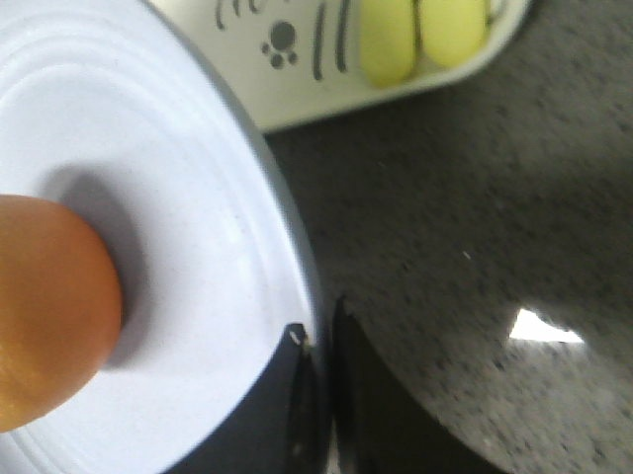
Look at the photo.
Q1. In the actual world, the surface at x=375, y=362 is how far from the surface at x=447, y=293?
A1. 10.2 cm

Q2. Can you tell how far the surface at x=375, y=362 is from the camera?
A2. 9.1 cm

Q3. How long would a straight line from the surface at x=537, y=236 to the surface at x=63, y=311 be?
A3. 15.1 cm

